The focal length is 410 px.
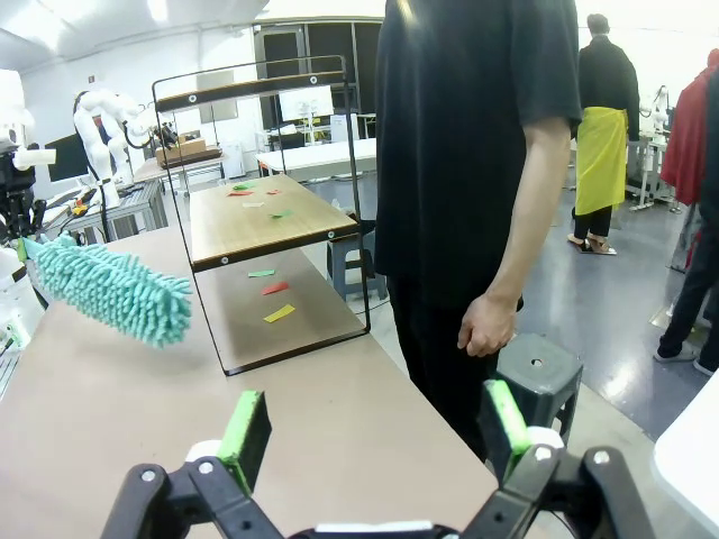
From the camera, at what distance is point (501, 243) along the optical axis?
572mm

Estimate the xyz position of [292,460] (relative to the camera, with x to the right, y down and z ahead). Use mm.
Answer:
(-67, 180, 374)

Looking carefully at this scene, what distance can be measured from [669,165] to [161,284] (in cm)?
227.0

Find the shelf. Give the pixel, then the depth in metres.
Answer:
(264, 219), 0.547 metres

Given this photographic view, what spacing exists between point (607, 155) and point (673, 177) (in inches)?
31.68

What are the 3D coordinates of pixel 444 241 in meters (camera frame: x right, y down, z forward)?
(0.126, -0.058, 0.591)

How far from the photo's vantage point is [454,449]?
369mm

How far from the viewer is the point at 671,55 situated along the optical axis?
3.90 m

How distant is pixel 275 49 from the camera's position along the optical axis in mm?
6445

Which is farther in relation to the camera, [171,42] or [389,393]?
[171,42]

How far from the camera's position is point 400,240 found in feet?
2.30

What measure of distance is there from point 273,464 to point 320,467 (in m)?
0.05

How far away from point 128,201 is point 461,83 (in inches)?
93.15

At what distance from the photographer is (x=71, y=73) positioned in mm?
4661

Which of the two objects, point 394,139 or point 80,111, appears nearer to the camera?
point 394,139

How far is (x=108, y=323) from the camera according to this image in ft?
1.61

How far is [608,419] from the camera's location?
1.39m
